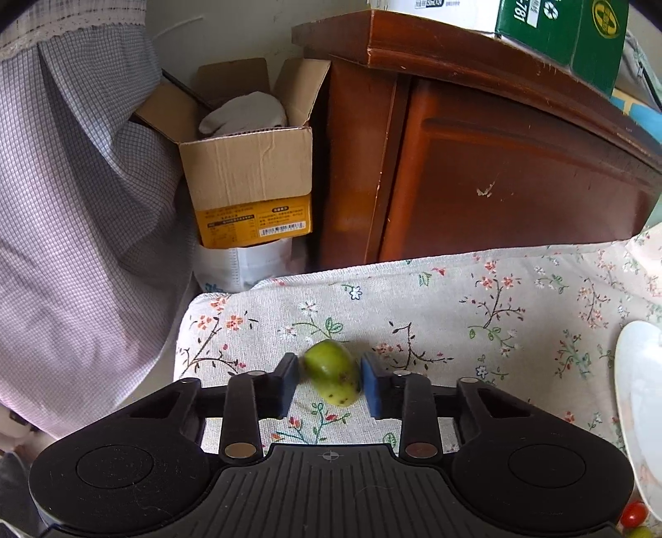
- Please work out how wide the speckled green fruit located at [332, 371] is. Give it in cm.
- 2.3 centimeters or so.
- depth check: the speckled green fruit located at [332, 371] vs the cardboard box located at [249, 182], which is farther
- I think the cardboard box.
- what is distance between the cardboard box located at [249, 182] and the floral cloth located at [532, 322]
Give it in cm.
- 27.1 centimeters
